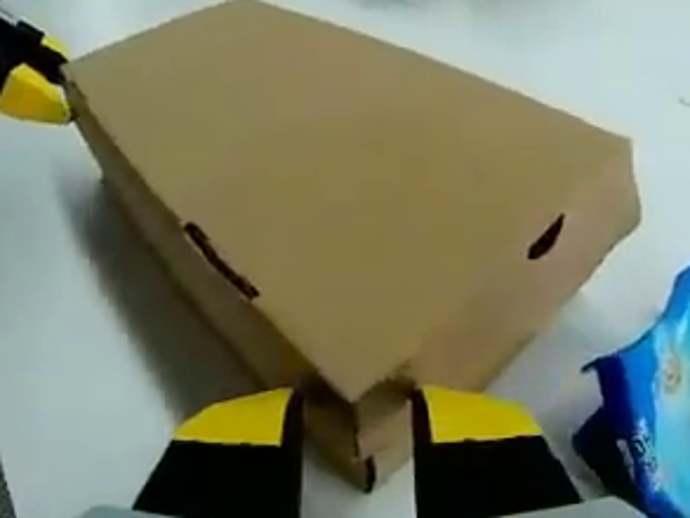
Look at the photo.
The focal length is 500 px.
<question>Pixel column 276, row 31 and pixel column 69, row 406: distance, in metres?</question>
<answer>distance from pixel column 276, row 31 to pixel column 69, row 406 is roughly 0.229m</answer>
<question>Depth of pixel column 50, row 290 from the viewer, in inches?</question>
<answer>In camera coordinates, pixel column 50, row 290 has a depth of 10.0in.</answer>
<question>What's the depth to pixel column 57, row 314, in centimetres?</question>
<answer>The distance from the camera to pixel column 57, row 314 is 24.2cm.</answer>
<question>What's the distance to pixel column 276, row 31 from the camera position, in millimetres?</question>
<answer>The depth of pixel column 276, row 31 is 259mm.</answer>
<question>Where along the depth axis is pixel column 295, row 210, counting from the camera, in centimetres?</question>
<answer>The camera sees pixel column 295, row 210 at a depth of 15.1cm.</answer>
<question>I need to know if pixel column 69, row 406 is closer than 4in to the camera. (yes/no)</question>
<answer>No</answer>
